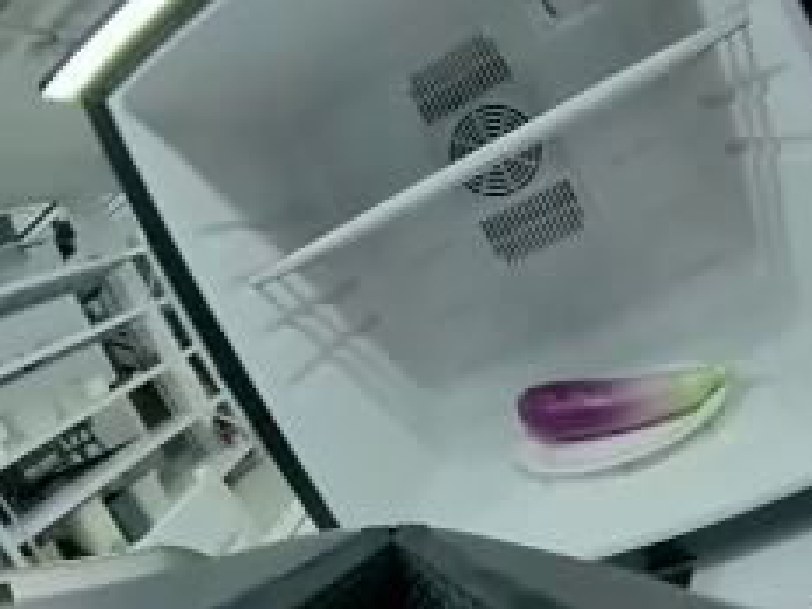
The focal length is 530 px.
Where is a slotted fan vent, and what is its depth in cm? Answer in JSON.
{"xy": [470, 68], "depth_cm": 45.1}
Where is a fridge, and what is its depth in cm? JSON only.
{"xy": [782, 61], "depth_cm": 23.4}
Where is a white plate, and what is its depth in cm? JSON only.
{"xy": [572, 460], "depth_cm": 38.6}
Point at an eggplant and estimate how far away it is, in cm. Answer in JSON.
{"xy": [610, 404], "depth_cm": 38.1}
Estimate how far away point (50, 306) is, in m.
3.185
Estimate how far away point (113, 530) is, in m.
2.592
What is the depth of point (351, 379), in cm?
43.2
